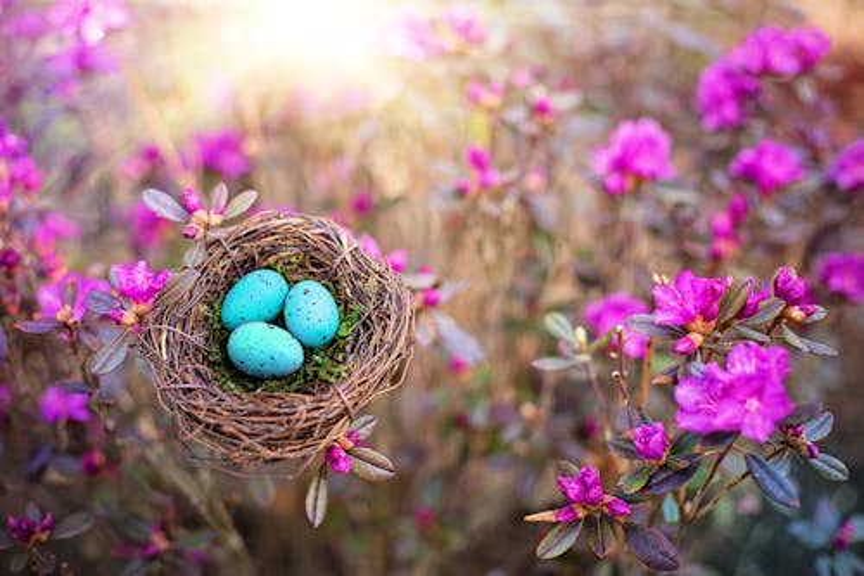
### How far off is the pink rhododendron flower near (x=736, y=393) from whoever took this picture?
That's 13.9 inches.

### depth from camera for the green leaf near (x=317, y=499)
Close to 15.6 inches.

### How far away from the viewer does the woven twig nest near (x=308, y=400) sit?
About 15.6 inches.

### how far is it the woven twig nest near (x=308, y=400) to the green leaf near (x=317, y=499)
Estimated: 1.3 inches.

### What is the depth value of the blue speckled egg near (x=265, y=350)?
About 16.7 inches.

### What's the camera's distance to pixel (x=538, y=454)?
21.1 inches from the camera.

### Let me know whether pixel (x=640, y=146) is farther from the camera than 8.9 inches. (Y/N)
Y

